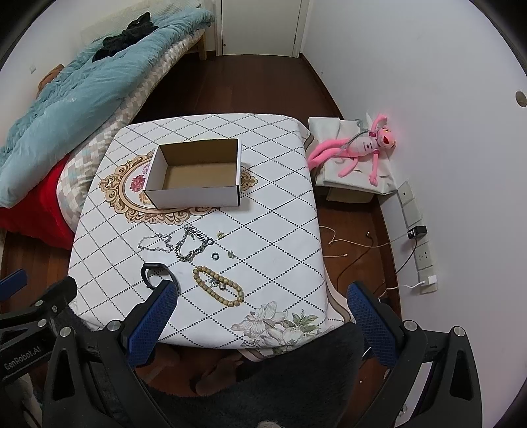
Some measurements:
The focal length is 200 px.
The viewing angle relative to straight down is 27°.
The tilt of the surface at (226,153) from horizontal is 86°.
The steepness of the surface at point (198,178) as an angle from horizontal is 1°.
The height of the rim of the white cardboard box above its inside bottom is 6.6 cm.
